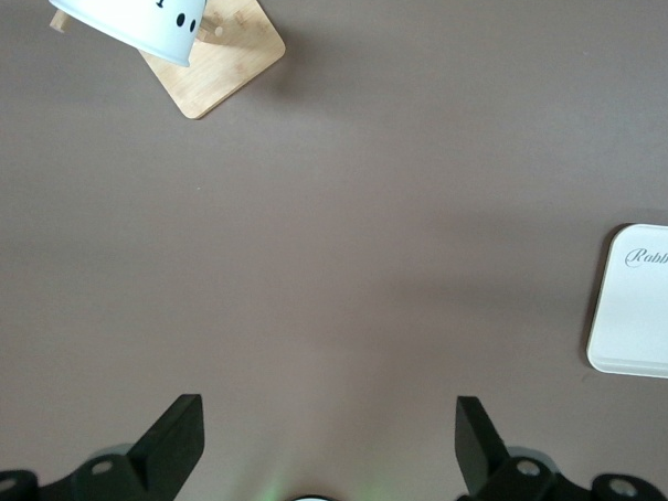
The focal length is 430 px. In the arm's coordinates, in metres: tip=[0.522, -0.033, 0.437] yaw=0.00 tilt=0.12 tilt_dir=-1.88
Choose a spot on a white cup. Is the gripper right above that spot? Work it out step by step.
White cup: at (156, 20)
Going straight down, the gripper lands at: (361, 238)
Offset right in the image ≈ -0.129 m
Offset up in the image ≈ 0.198 m
Image right, in the arm's axes = (cos(yaw), sin(yaw)) = (cos(0.00), sin(0.00)) = (1.000, 0.000)
Image up, in the arm's axes = (-sin(yaw), cos(yaw)) = (0.000, 1.000)
Move = offset right × image right + offset up × image up = -0.129 × (1.000, 0.000) + 0.198 × (0.000, 1.000) = (-0.129, 0.198) m
New position = tip + move = (0.522, -0.033) + (-0.129, 0.198) = (0.393, 0.165) m
Distance to move = √((-0.129)² + 0.198²) = 0.236 m
Lined up (within 0.02 m)? 0.236 ≥ 0.02, so no
